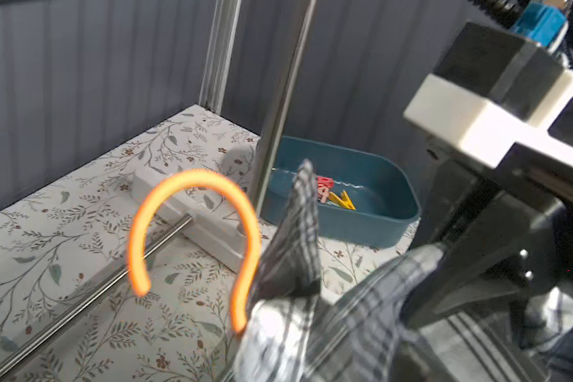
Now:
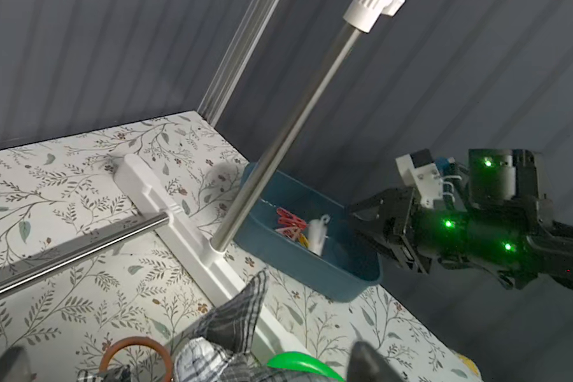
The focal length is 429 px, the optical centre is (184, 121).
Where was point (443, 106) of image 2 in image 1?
[437, 21]
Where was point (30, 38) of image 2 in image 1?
[10, 87]
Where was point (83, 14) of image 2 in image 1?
[55, 48]
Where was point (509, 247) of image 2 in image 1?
moved
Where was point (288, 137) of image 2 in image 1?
[282, 103]
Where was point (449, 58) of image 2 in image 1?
out of view
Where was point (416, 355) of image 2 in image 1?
hidden
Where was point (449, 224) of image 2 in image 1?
moved
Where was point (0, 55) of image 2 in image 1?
out of view
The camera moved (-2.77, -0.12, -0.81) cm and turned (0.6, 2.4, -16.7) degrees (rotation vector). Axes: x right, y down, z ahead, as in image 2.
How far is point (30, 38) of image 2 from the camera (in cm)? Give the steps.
In image 1: (10, 87)
Lens distortion: small
With the camera's turn undone = (10, 87) rotated by (-0.6, -2.4, 16.7) degrees = (6, 39)
Disparity in x = 6 - 30 = -24 px
Pixels from centre = 6 - 184 = -178 px
Depth = (focal length * move right - pixels from centre * move ahead) / disparity = (429 * (-2.77) - (-178) * (-0.81)) / (-24) = (-1188.33 - 144.18) / (-24) = -1332.51 / (-24) = 55.5 cm
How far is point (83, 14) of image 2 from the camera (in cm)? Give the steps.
In image 1: (55, 48)
Lens distortion: small, but non-square pixels can throw off triangulation
Depth ≈ 58.0 cm
